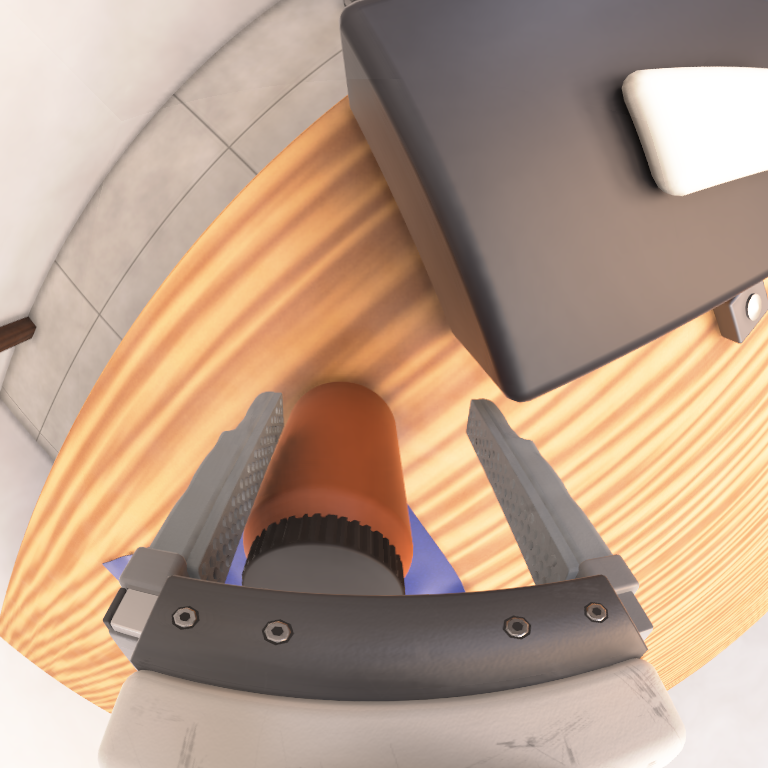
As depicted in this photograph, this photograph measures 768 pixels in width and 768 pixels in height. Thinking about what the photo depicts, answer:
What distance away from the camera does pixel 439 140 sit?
3.74 inches

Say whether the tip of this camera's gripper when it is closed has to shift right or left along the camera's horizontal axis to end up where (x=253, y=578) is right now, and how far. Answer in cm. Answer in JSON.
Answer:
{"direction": "left", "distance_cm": 4.0}

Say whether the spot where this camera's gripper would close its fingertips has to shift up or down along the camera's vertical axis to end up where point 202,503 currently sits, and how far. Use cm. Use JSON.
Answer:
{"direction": "down", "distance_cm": 1.8}

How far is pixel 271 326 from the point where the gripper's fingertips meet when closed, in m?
0.09

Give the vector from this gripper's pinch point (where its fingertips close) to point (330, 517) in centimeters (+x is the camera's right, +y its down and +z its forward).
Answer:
(-1.4, 3.0, -5.0)

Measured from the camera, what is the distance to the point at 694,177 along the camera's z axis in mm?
83

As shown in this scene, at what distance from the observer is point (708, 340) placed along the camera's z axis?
0.744ft

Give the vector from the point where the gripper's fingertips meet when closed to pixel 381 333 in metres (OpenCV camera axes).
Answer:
(0.002, -0.041, 0.050)

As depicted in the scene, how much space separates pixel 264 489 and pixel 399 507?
0.167 ft

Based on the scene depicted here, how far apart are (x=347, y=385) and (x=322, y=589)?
12.2 centimetres

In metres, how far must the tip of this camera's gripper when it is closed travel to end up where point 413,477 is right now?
0.10

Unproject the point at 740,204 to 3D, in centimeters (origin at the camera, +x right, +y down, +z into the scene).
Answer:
(14.6, -7.4, 9.9)

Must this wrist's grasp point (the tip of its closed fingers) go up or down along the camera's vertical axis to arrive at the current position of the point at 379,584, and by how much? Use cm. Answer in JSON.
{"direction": "down", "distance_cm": 5.2}

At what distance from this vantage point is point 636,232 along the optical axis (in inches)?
4.14

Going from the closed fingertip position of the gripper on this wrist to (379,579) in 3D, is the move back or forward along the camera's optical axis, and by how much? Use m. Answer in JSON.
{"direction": "back", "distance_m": 0.055}

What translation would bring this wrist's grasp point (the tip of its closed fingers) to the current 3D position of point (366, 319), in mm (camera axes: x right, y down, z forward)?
(-7, -49, 46)

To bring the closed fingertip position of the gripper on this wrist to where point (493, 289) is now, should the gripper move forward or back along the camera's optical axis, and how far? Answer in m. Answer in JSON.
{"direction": "back", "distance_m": 0.056}

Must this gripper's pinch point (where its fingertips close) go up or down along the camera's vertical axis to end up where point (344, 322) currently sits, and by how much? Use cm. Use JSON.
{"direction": "up", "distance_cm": 4.7}

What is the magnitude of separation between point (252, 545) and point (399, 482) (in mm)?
65

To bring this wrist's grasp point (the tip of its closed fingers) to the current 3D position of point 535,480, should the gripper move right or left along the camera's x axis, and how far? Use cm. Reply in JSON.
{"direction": "right", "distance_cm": 4.8}
